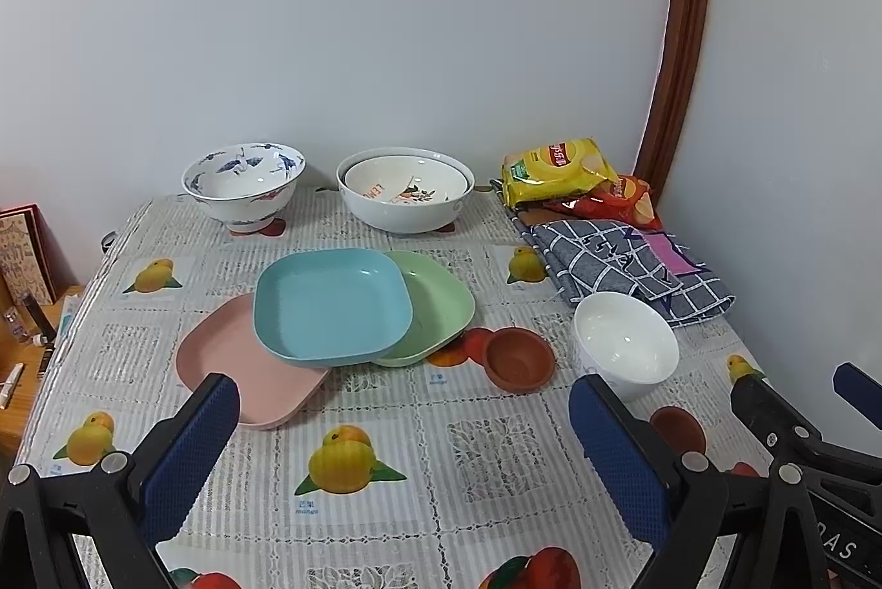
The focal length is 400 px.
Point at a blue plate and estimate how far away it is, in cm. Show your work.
Location: (327, 306)
Edges: (253, 313), (411, 302)
Span in pixels = √((411 − 253)² + (313 − 302)²) = 158 px
Real span ≈ 14.5 cm
Distance from the camera = focal length × real span ÷ span in pixels = 400 × 14.5 ÷ 158 = 36.7 cm
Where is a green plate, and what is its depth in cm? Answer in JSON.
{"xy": [442, 303], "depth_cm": 44.4}
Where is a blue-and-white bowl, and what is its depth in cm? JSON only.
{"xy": [241, 183], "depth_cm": 57.8}
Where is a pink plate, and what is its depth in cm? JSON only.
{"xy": [223, 344], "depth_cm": 36.5}
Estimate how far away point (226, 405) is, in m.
0.10
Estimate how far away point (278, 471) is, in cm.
27.6
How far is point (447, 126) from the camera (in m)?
0.63
